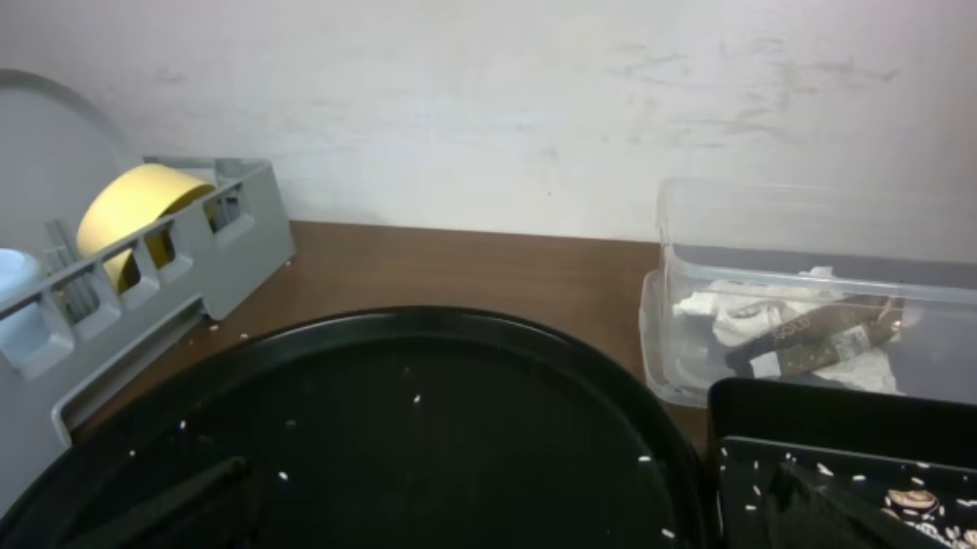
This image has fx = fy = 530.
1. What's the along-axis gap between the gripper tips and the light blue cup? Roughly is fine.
Roughly 197mm.
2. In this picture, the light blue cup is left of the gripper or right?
Left.
